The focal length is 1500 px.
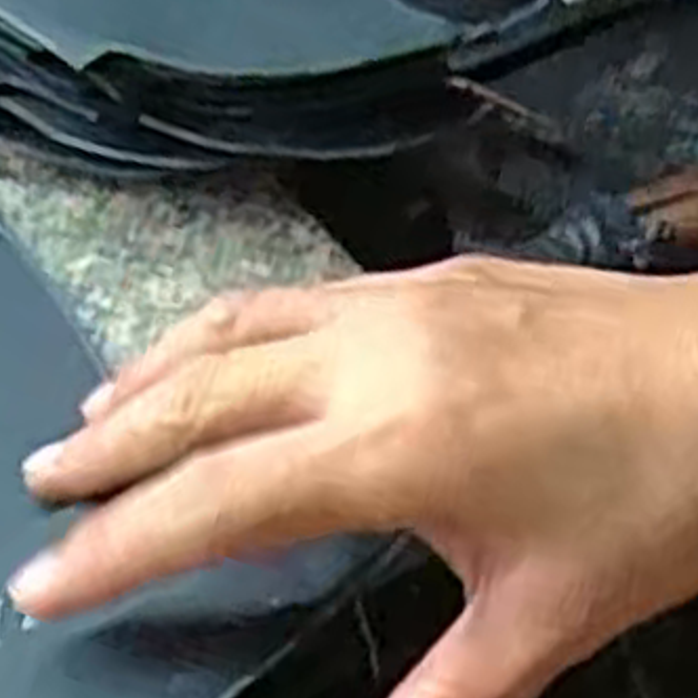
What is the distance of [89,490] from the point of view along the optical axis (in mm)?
319

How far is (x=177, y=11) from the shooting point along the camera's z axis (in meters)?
0.376

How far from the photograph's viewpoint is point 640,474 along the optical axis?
0.273 metres

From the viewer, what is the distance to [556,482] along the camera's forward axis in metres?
0.274

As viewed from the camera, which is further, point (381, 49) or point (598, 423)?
point (381, 49)

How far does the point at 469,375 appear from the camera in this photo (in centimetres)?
27.6

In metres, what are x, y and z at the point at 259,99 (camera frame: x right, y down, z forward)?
(-0.022, -0.062, 0.370)

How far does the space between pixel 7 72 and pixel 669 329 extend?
20.3 cm

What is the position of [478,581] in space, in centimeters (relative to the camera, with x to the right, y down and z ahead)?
(2.4, 4.3, 28.7)

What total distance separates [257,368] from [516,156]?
156 millimetres

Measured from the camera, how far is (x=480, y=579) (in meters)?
0.287

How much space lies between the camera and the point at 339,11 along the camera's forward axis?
37.0 centimetres

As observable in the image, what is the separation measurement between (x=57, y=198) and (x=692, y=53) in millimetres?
201

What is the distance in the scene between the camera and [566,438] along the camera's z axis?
27.2 centimetres

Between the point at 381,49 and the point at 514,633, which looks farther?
the point at 381,49

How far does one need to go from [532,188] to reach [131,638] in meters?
0.182

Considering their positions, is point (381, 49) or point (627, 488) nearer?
point (627, 488)

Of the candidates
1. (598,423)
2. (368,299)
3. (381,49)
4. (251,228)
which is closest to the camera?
(598,423)

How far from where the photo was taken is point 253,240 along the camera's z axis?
15.44 inches

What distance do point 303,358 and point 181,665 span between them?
0.064m

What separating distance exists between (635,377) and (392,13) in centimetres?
13.2

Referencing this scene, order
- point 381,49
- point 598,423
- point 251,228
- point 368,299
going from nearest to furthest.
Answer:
1. point 598,423
2. point 368,299
3. point 381,49
4. point 251,228

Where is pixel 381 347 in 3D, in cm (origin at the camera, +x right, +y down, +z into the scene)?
(0.6, 0.0, 29.0)
